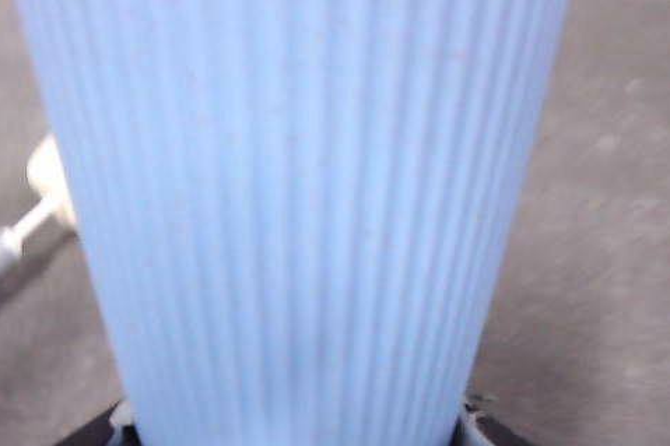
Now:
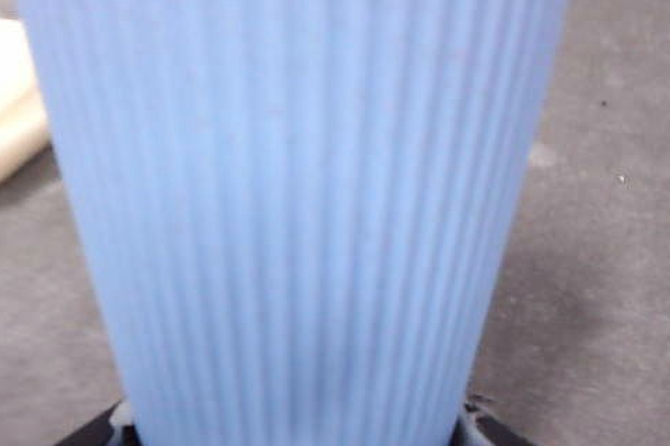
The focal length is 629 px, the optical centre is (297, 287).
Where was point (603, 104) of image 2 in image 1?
[541, 143]
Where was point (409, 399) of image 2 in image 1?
moved
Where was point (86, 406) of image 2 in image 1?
hidden
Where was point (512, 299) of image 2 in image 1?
hidden
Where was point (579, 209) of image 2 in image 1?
[522, 223]
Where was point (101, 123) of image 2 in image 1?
moved
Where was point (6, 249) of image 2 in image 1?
hidden
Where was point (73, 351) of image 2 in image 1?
hidden
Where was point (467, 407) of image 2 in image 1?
on the gripper
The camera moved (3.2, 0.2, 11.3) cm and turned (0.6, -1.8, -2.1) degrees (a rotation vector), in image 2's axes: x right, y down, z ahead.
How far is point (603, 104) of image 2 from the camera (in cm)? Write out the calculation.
Match in image 1: (541, 143)
Lens distortion: small
With the camera's turn undone = (541, 143) rotated by (-0.6, 1.8, 2.1) degrees = (569, 158)
Disparity in y = 158 − 104 = 54 px
Pixels from centre = 158 − 287 = -129 px
Depth = (focal length × move down − pixels from centre × move ahead) / disparity = (629 × 0.2 − (-129) × 11.3) / 54 = (125.8 − (-1457.7)) / 54 = 1583.5 / 54 = 29.3 cm
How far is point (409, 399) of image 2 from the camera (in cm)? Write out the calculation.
Match in image 1: it moved, so can't triangulate
Depth by eye ≈ 8.8 cm
